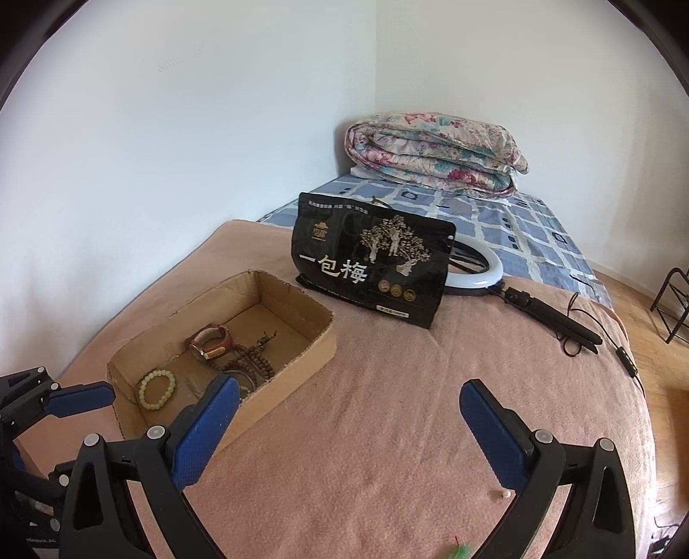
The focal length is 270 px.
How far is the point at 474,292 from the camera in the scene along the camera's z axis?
0.411 m

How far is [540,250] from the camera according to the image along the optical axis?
60.3cm

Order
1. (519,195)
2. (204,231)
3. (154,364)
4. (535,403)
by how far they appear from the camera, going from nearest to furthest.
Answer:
(535,403)
(154,364)
(204,231)
(519,195)

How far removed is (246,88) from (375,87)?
102.0 cm

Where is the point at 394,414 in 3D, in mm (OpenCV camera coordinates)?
(53, 142, 252)

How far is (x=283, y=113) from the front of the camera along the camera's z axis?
0.690 m

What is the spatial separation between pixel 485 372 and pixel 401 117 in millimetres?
968

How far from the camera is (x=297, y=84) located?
0.692m

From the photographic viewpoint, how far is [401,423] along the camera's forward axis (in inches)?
9.56

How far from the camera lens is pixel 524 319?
1.211 ft

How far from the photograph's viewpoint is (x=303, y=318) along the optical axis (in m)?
0.336

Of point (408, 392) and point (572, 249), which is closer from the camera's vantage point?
point (408, 392)

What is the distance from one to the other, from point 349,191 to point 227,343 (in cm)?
76.8

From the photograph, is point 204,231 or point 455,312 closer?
point 455,312

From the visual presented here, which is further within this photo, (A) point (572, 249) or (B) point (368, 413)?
(A) point (572, 249)

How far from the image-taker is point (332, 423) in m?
0.244

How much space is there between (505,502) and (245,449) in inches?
10.64

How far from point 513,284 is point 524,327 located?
0.106 m

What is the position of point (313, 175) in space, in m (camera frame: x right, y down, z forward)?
(-0.116, -0.398, 0.957)

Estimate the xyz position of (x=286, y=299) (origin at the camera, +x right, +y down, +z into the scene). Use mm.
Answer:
(-78, 26, 349)

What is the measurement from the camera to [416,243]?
33.2 cm

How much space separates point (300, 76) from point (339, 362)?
2.860 feet

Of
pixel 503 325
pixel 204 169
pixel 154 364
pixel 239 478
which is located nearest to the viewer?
pixel 239 478
